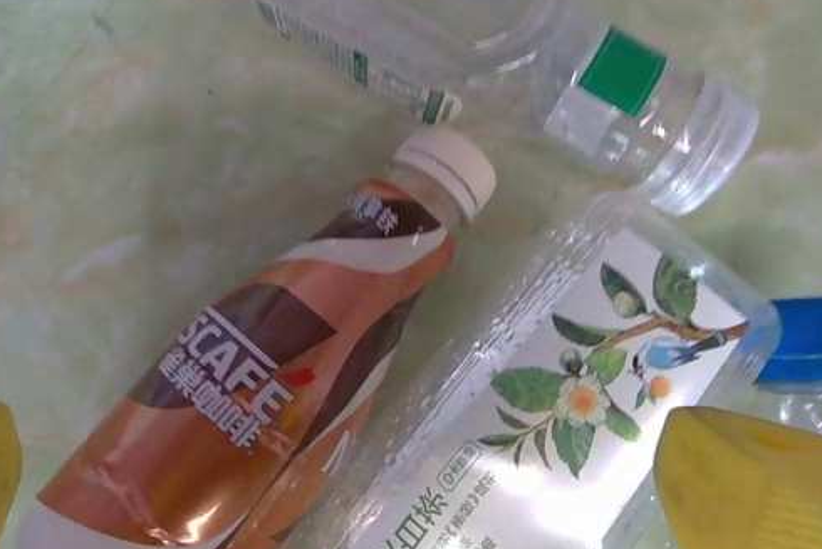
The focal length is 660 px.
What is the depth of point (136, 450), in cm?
15.9
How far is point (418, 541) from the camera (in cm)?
15.0
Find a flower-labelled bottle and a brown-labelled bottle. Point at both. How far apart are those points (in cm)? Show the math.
Flower-labelled bottle: pixel (556, 435), depth ≈ 15.3 cm
Brown-labelled bottle: pixel (242, 452), depth ≈ 15.8 cm
Gap across the image ≈ 7.4 cm
Depth gap = 15.8 - 15.3 = 0.5 cm
Distance = sqrt(gap across the image^2 + depth gap^2) = sqrt(7.4^2 + 0.5^2) = 7.4 cm
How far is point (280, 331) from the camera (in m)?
0.17
